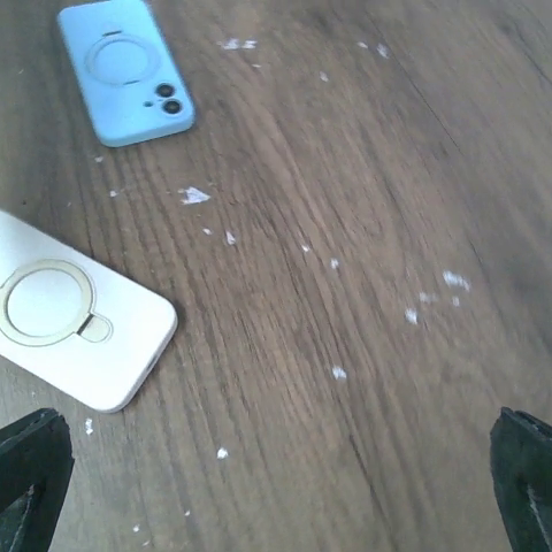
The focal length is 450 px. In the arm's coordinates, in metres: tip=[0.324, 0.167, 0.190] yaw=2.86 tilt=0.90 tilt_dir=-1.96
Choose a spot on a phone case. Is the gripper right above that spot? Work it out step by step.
Phone case: pixel (131, 83)
Going straight down, the gripper lands at: (238, 473)
Offset right in the image ≈ -0.097 m
Offset up in the image ≈ 0.279 m
Image right, in the arm's axes = (cos(yaw), sin(yaw)) = (cos(2.86), sin(2.86)) = (-0.961, 0.278)
Image up, in the arm's axes = (-sin(yaw), cos(yaw)) = (-0.278, -0.961)
Move = offset right × image right + offset up × image up = -0.097 × (-0.961, 0.278) + 0.279 × (-0.278, -0.961) = (0.016, -0.295) m
Target = tip + move = (0.324, 0.167) + (0.016, -0.295) = (0.340, -0.128) m
Length of the move = √(0.016² + (-0.295)²) = 0.295 m
Lined up (within 0.02 m)? 0.295 ≥ 0.02, so no
